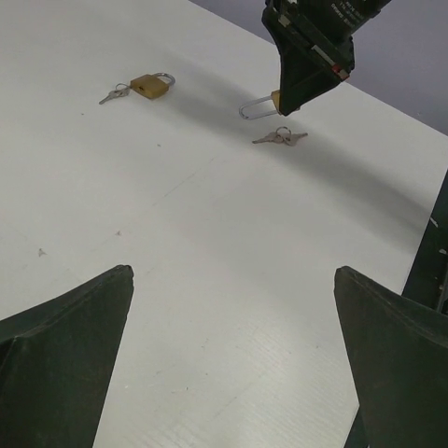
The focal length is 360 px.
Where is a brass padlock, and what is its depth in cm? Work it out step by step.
Position in the image: (150, 86)
Edge pixels: (132, 89), (174, 83)
Apparent size = √((174 − 132)² + (89 − 83)²) = 42 px
True size ≈ 5.5 cm
Depth = focal length × true size / apparent size = 360 × 5.5 / 42 = 47.1 cm
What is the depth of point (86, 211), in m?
0.321
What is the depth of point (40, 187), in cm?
32.5
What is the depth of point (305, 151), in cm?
45.5
